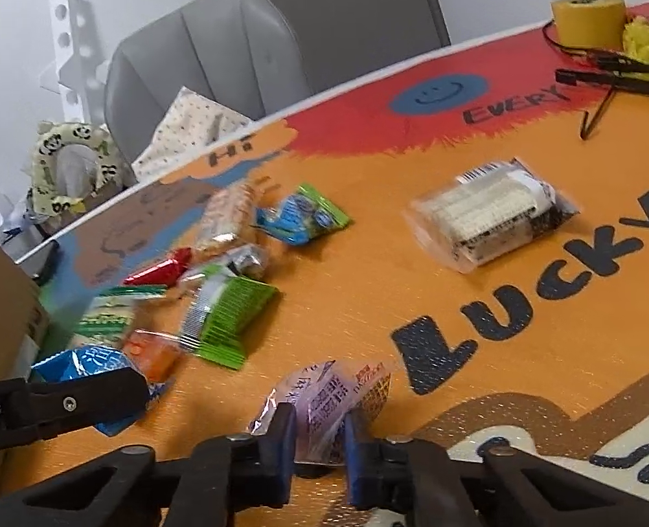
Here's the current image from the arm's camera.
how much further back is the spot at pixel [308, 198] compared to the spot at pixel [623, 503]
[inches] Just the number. 9.6
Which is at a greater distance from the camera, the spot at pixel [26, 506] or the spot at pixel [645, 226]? spot at pixel [645, 226]
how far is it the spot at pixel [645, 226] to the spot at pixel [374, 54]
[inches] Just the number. 72.2
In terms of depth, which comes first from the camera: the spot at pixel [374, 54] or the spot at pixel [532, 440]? spot at pixel [532, 440]
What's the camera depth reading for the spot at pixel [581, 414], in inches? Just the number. 6.1
